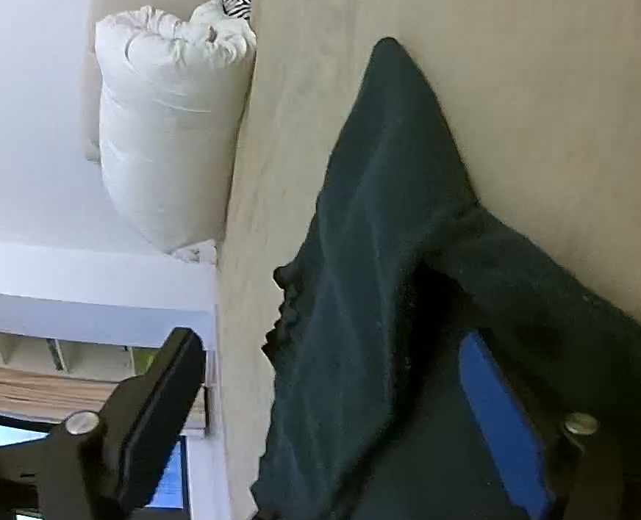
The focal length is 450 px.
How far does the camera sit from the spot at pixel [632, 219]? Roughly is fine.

approximately 3 inches

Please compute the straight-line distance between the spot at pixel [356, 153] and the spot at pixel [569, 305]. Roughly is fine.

approximately 6 inches

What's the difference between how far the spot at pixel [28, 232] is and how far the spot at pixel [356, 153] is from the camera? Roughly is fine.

approximately 72 inches

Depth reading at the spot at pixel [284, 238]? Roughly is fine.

approximately 20 inches

